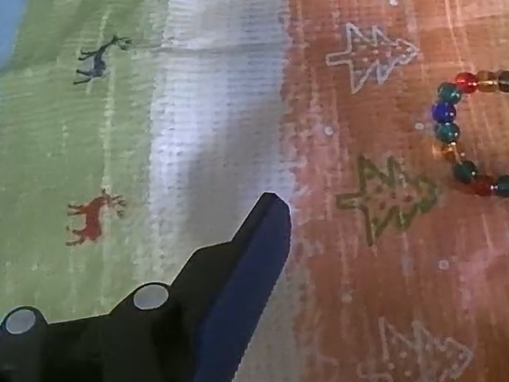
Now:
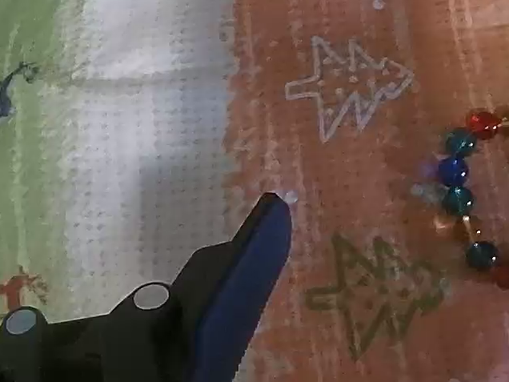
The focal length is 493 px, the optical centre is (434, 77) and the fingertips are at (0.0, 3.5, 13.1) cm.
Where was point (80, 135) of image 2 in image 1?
[168, 87]
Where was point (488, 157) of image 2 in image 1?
[471, 105]
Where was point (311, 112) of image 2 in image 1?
[345, 73]
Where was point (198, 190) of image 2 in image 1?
[261, 125]
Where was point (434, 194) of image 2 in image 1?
[431, 129]
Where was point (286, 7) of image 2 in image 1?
[328, 2]
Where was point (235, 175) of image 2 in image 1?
[288, 115]
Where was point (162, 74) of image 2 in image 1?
[234, 47]
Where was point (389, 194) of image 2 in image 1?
[399, 128]
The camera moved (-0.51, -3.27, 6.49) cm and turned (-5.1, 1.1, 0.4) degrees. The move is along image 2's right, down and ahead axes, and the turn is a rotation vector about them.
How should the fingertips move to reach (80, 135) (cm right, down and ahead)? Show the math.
In image 1: (168, 87)
Lens distortion: too large to triangulate
Depth ≈ 14.1 cm
Right of the camera ≈ -12.6 cm
Down from the camera ≈ 2.1 cm
From the fingertips = (right, down, depth) - fingertips = (-12.6, 2.1, 14.1) - (0.0, 3.5, 13.1) = (-12.6, -1.4, 1.0) cm
Is that point where the fingertips would close? no
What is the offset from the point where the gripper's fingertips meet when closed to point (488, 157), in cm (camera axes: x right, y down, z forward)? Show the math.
In image 1: (471, 105)
Lens distortion: small
Without the rotation = (471, 105) rotated by (5.1, -1.1, -0.4) degrees = (461, 61)
Disparity in y = 61 - 157 = -96 px
Pixels from centre = 61 - 77 = -16 px
Depth = (focal length · move down - pixels from centre · move ahead) / disparity = (493 · (-3.27) - (-16) · 6.49) / (-96) = (-1612.11 - (-103.84)) / (-96) = -1508.27 / (-96) = 15.7 cm
Right of the camera = (x - centre x) · depth / focal length = (488 - 434) · 15.7 / 493 = 1.7 cm
Down from the camera = (y - centre y) · depth / focal length = (157 - 77) · 15.7 / 493 = 2.5 cm
From the fingertips = (right, down, depth) - fingertips = (1.7, 2.5, 15.7) - (0.0, 3.5, 13.1) = (1.7, -1.0, 2.6) cm
Is that point where the fingertips would close? no
